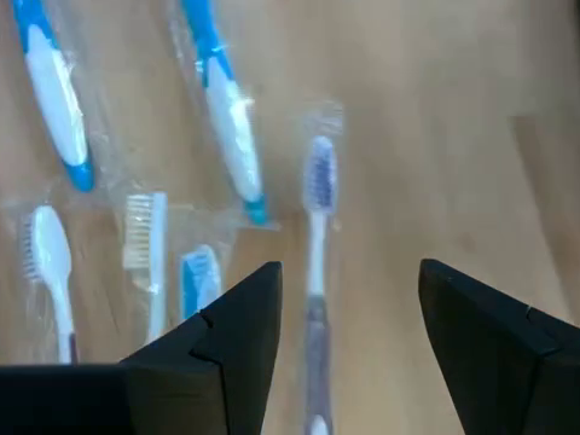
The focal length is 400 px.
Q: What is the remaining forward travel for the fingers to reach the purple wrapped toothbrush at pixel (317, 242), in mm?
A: around 56 mm
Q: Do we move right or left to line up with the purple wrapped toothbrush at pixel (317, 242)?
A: left
